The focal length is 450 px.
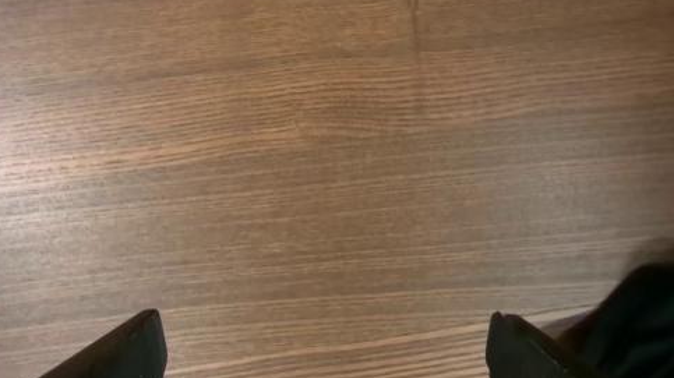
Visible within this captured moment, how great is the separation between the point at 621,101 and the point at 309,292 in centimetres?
22.2

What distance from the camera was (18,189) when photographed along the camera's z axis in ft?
0.852

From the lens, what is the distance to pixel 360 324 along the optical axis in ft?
0.880

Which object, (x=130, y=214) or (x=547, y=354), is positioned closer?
(x=547, y=354)

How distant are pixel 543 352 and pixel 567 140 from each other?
23.0 centimetres

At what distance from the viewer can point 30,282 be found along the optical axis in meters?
0.261

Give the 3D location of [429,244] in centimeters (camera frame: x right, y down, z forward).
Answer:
(5.4, 3.3, 26.9)

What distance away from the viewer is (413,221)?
0.882ft

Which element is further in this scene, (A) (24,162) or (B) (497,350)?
(A) (24,162)

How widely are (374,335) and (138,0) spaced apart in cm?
24.1

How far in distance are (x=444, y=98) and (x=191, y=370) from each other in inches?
8.55

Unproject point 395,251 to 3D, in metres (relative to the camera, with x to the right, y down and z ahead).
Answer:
(0.034, 0.037, 0.269)

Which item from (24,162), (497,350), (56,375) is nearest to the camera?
(56,375)

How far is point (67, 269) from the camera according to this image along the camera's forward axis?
261mm

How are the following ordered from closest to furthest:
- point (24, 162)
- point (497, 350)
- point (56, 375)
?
point (56, 375) → point (497, 350) → point (24, 162)

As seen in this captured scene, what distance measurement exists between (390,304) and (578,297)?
114 millimetres

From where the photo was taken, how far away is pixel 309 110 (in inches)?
10.46

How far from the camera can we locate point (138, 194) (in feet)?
0.861

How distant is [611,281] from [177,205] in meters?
0.262

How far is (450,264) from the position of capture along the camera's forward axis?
10.62 inches

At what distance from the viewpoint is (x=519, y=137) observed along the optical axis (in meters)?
0.271

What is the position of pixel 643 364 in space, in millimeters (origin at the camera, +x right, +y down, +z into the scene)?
(173, 99, 257)
